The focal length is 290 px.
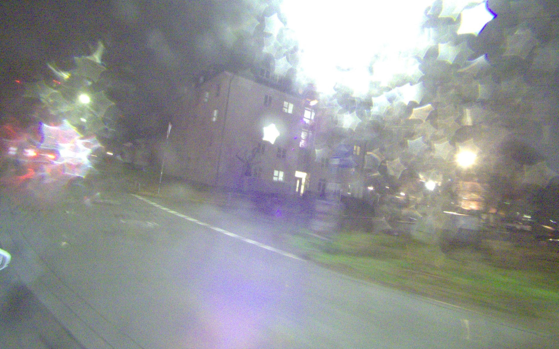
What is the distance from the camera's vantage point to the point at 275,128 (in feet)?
111

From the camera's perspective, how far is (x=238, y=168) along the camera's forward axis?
1242 inches

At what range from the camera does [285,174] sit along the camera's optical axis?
35202mm

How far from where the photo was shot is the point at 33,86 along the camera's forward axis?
48.9 metres

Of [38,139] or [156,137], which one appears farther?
[156,137]

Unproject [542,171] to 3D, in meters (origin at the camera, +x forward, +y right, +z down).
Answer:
(73.79, 67.20, -2.69)

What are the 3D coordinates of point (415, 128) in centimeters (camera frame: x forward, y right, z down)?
(884, 414, -159)

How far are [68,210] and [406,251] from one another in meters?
9.46

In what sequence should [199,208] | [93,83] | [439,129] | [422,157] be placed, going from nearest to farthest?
[439,129], [199,208], [93,83], [422,157]

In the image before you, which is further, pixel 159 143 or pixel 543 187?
pixel 543 187

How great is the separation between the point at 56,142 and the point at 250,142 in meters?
21.0

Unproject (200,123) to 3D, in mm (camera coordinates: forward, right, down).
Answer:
(36250, -10156, -7178)

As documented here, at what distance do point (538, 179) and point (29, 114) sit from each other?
112 metres

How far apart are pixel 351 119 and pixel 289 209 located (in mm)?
11728

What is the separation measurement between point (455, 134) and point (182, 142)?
39.6 m

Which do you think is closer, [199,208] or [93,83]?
[199,208]

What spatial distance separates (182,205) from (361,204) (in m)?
22.5

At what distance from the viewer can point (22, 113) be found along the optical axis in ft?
152

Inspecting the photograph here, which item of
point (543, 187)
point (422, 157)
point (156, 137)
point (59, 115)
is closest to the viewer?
point (59, 115)

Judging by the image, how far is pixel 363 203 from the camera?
99.7ft

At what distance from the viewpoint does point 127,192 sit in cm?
1406

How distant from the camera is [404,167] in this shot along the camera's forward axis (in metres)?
74.3

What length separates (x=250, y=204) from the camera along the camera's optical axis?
56.1 ft
